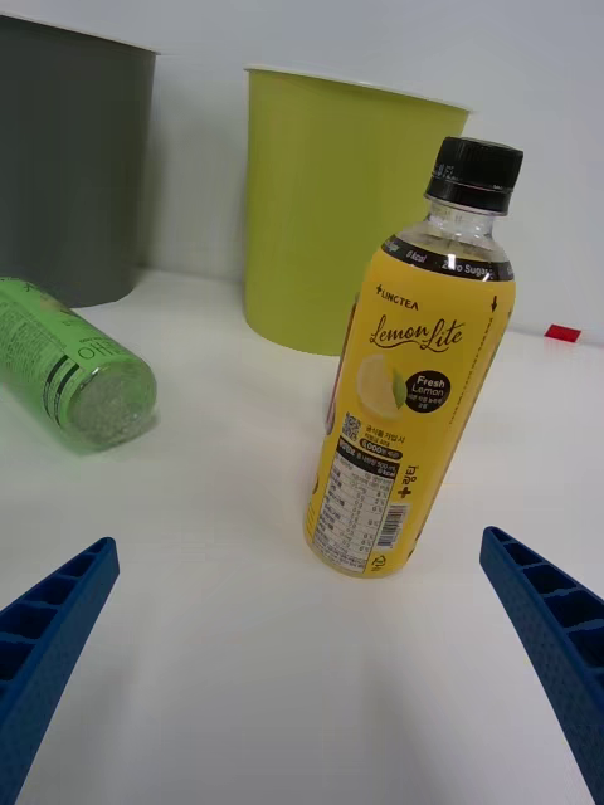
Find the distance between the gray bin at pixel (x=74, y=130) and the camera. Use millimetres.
Somewhere near 401 mm.
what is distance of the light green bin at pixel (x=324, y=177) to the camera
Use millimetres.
Somewhere near 396 mm.
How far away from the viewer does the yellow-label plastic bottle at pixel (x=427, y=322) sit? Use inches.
Close to 7.3 in.
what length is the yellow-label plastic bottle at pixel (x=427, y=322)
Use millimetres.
Roughly 203 mm at its longest.
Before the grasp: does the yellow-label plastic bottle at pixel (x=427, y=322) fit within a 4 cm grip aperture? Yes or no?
no
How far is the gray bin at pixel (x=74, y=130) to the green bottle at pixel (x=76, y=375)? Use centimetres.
I'd say 24.9 cm.
